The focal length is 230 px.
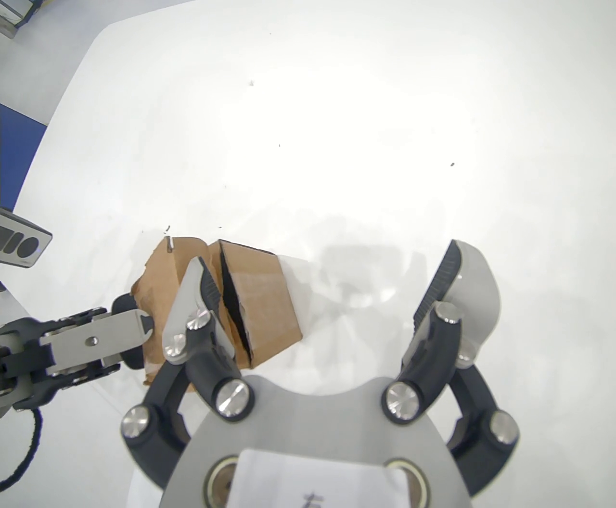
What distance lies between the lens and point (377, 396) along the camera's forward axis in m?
0.060

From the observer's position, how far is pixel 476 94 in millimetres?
203

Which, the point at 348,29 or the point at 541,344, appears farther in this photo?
the point at 348,29

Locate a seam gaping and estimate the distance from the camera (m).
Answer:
[230,298], 0.143 m

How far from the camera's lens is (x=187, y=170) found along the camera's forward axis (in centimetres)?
28.5

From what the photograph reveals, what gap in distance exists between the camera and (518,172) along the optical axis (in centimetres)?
18.1

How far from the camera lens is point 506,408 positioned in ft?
0.504

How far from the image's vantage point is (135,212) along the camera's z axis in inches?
11.69

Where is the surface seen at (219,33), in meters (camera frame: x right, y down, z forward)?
(-0.144, -0.318, 0.325)

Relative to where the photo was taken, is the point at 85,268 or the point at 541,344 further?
the point at 85,268

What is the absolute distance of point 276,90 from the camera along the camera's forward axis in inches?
10.61

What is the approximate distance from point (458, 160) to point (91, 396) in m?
0.497

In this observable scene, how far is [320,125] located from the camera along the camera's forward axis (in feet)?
0.795

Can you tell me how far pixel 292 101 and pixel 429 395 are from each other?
0.953ft

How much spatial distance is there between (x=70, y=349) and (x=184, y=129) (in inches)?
11.33

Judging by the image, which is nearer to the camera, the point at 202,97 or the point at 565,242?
the point at 565,242

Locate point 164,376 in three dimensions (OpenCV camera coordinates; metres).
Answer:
(-0.050, 0.044, 0.073)

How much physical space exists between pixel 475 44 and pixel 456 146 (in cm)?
11.5
